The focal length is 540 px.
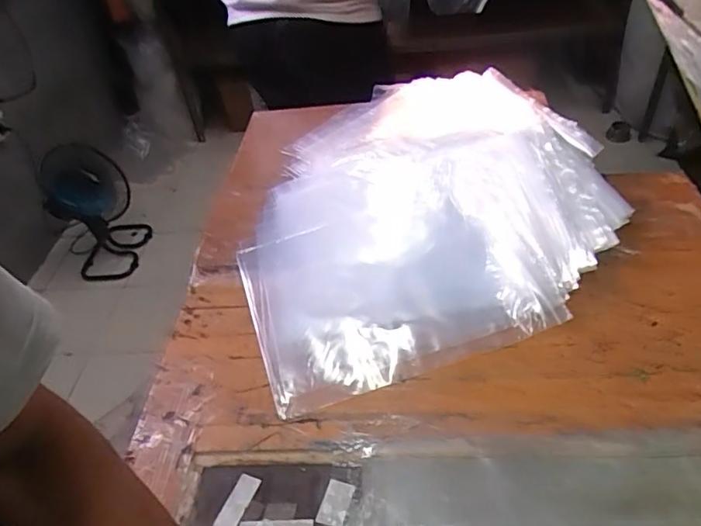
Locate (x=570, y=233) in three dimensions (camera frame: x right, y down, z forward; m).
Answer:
(0.290, -0.040, 0.691)

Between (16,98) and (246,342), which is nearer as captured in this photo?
(246,342)

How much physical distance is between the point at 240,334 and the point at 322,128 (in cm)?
46.0

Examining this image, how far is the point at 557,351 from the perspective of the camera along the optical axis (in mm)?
605

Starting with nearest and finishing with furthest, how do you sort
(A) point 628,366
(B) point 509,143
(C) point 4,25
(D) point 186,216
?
(A) point 628,366, (B) point 509,143, (C) point 4,25, (D) point 186,216

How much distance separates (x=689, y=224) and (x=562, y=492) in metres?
0.463

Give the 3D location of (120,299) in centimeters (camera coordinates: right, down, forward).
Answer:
(-74.7, 11.7, 182.5)

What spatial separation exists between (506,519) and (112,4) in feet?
6.660

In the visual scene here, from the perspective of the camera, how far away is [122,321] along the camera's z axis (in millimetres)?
1814

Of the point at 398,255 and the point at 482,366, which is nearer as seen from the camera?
the point at 482,366

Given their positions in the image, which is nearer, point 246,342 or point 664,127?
point 246,342

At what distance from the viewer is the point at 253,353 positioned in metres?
0.653

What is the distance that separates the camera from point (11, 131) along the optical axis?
167.9 cm

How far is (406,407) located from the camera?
22.79 inches

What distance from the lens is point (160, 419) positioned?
1.978 feet

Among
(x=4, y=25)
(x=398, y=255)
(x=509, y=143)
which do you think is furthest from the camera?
(x=4, y=25)

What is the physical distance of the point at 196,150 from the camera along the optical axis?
86.68 inches

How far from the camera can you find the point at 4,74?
65.11 inches

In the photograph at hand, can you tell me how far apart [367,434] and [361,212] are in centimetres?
33.3

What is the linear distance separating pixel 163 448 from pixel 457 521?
30.9 centimetres

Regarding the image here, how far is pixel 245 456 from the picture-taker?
565 millimetres

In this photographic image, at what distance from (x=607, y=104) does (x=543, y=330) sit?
212.7cm

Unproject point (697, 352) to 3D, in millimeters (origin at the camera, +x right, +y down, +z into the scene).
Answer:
(395, 102, 585)
